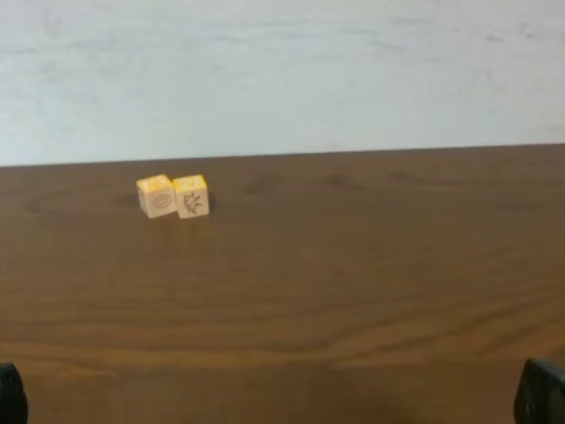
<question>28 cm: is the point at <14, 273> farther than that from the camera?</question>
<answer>yes</answer>
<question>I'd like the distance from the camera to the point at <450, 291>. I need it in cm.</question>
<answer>roughly 38.3 cm</answer>
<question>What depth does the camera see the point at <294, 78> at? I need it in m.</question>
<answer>roughly 0.578 m</answer>
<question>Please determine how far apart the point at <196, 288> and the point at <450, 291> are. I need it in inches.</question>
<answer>roughly 7.8 in</answer>
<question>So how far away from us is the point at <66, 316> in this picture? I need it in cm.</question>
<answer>roughly 36.5 cm</answer>
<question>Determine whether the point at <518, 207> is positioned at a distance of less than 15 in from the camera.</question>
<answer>no</answer>
